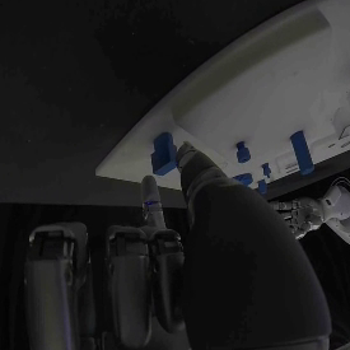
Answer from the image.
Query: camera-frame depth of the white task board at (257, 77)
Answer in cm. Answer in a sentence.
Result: The depth of the white task board at (257, 77) is 9.0 centimeters.
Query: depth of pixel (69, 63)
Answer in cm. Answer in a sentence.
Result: The depth of pixel (69, 63) is 8.2 centimeters.
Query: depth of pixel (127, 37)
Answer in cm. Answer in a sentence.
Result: The depth of pixel (127, 37) is 8.2 centimeters.
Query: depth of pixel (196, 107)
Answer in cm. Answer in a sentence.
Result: The depth of pixel (196, 107) is 10.7 centimeters.
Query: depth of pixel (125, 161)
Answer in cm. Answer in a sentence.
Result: The depth of pixel (125, 161) is 17.5 centimeters.
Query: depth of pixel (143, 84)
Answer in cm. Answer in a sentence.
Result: The depth of pixel (143, 84) is 11.1 centimeters.
